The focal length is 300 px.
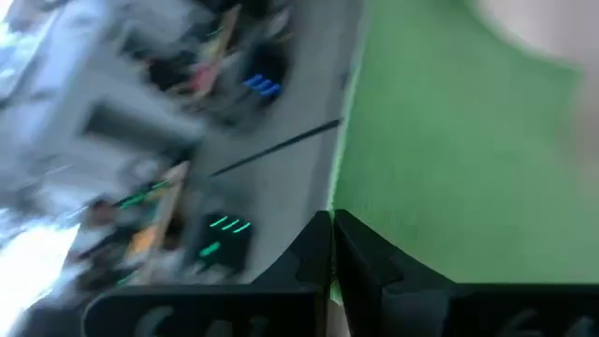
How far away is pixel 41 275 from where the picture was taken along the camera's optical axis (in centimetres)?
317.3

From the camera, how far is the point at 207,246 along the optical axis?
2.777 metres

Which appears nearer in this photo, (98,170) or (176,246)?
(176,246)

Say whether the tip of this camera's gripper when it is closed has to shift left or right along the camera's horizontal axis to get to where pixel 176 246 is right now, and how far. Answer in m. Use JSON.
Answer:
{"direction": "left", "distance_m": 1.176}

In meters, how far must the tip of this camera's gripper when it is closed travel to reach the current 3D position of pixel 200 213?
3.032

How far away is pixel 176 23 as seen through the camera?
13.308 ft

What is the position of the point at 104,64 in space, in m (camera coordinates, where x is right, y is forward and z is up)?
(-2.452, 3.719, 1.334)

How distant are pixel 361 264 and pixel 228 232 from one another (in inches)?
115.24

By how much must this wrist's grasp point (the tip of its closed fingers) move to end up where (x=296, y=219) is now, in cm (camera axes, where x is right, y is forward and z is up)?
(-5.8, 231.5, -36.2)

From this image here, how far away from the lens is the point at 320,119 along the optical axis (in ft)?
8.592

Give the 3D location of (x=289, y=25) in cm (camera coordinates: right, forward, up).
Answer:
(-16.2, 391.8, 189.4)

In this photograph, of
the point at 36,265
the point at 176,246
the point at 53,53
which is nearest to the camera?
the point at 176,246

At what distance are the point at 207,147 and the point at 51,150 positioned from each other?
1.773 m

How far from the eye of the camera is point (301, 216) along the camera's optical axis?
2.373 meters

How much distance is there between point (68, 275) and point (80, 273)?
0.342ft

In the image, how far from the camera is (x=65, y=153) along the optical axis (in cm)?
357.8

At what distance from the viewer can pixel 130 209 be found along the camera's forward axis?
11.780 ft

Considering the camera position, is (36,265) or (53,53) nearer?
(36,265)

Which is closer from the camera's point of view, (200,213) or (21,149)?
(200,213)

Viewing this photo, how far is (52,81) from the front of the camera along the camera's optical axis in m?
3.502

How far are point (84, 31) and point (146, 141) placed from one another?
1.462 metres

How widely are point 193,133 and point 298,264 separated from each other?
14.444 ft

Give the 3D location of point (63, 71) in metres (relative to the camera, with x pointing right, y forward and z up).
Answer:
(-2.820, 3.536, 1.181)

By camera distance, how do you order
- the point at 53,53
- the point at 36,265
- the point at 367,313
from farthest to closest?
the point at 53,53 > the point at 36,265 > the point at 367,313

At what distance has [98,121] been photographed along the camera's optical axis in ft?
12.238

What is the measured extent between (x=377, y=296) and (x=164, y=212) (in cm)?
306.0

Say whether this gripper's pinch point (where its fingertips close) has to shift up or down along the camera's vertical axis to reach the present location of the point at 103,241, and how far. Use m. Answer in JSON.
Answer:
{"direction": "down", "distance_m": 0.770}
